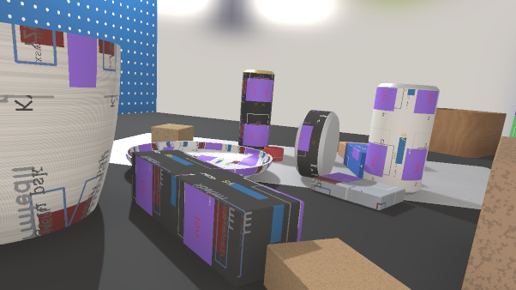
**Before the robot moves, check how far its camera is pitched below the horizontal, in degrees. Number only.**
9

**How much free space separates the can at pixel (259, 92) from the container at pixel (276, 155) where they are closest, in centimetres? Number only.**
3.9

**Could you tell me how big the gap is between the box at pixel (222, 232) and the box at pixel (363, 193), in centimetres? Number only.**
14.4

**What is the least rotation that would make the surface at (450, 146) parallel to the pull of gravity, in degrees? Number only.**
0

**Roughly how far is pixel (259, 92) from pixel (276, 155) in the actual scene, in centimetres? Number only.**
11.5

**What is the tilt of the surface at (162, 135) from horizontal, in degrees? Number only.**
90

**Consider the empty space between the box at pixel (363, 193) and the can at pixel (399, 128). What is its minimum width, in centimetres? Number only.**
1.0

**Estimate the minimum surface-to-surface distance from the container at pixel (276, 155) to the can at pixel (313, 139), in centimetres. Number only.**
6.1

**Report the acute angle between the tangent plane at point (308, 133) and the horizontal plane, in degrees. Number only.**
66

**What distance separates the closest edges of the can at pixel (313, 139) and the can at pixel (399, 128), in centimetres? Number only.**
4.1

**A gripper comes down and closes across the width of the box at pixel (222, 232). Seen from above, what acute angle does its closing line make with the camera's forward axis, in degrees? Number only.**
52

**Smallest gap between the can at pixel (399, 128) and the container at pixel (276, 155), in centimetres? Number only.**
13.7

